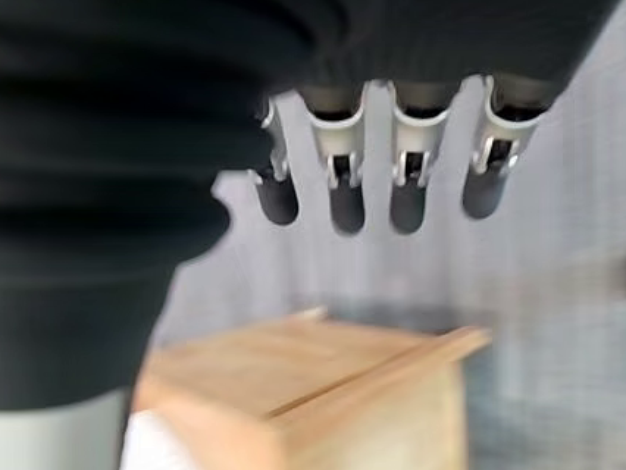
Input: what depth is pixel 444,278 at
[1] 0.226 metres [2] 0.323 metres [3] 0.660 metres [4] 0.462 metres
Output: [3]
Input: How far away does pixel 215,270 sit from the point where this was shot?
[1] 0.760 metres [2] 1.115 metres [3] 0.518 metres
Output: [2]
Input: Is pixel 601,125 or is pixel 349,78 the farther one from the camera?
[1] pixel 349,78 [2] pixel 601,125
Output: [2]
Input: Quick one: depth of pixel 509,241?
[1] 0.366 metres [2] 0.923 metres [3] 0.581 metres
Output: [3]
Input: Depth-wise, which is further back, pixel 363,439 or pixel 72,250?
[1] pixel 72,250 [2] pixel 363,439
Output: [2]
Input: Say how far pixel 444,278 is from pixel 349,78.
[1] 0.117 metres [2] 0.350 metres [3] 0.605 metres [4] 0.203 metres
Output: [3]
Input: Please give distance of pixel 215,270 from pixel 363,439.
[1] 0.729 metres [2] 1.144 metres
Output: [1]
